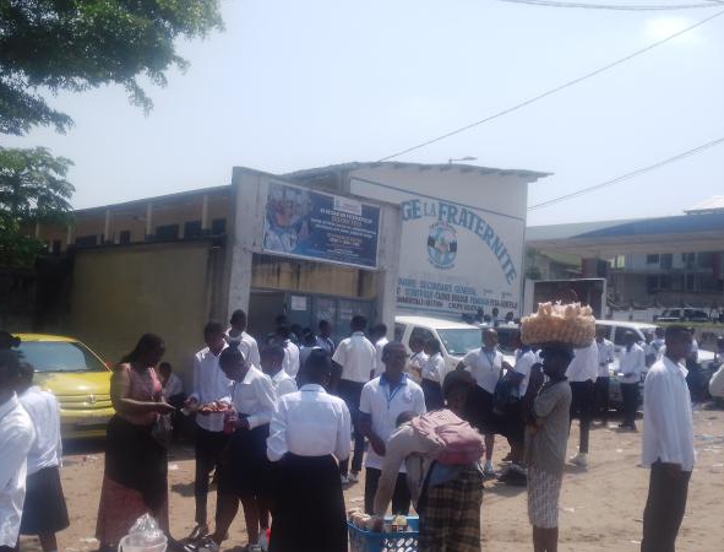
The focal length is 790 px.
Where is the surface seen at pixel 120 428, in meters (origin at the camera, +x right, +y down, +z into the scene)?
(-1.82, 1.15, 5.84)

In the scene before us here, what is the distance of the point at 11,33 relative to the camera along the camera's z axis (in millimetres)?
9143

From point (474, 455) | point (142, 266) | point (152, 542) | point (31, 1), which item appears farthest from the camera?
point (142, 266)

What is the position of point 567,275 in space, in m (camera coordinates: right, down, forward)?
(9.29, -0.01, 36.23)

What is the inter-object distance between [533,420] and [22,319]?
12.5 metres

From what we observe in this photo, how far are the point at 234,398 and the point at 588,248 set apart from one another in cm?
2462

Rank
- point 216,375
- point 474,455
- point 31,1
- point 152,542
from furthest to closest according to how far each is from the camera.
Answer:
1. point 31,1
2. point 216,375
3. point 152,542
4. point 474,455

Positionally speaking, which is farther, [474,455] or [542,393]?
[542,393]

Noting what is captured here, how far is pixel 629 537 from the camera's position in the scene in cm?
719

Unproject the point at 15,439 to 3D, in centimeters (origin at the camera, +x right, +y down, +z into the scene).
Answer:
(-163, 77, 363)

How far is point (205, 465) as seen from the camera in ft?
20.7

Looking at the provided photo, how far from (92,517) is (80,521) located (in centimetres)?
18

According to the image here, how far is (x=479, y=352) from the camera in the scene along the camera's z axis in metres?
9.92

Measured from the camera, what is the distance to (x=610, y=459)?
36.3 feet

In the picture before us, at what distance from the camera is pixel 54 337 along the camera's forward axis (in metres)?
11.7

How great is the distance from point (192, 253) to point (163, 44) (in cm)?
382

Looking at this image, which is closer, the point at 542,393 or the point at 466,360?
the point at 542,393

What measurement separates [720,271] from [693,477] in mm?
26865

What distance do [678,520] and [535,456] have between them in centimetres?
120

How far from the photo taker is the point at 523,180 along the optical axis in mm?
24352

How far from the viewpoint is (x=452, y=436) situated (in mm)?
4560

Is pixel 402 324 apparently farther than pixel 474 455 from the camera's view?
Yes

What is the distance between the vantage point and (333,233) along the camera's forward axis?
13.9 m
